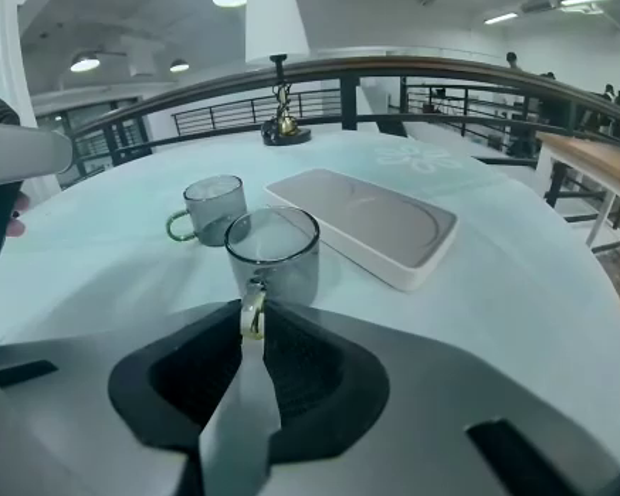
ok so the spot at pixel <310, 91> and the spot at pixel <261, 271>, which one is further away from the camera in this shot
It would be the spot at pixel <310, 91>.
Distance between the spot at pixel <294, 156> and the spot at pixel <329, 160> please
Looks like 7.5 centimetres.
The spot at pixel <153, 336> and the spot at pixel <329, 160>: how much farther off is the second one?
Something like 24.6 centimetres.
